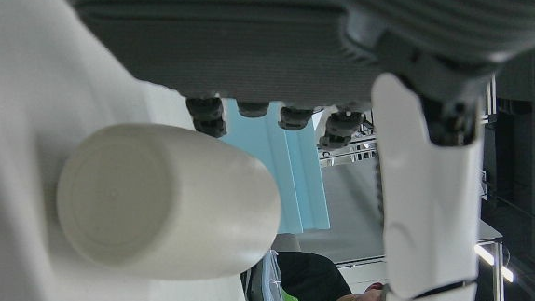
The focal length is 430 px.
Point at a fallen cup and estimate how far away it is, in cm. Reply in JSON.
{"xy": [163, 201], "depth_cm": 13.7}
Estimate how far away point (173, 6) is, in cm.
7.4
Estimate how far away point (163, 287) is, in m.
0.27
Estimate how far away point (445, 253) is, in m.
0.08
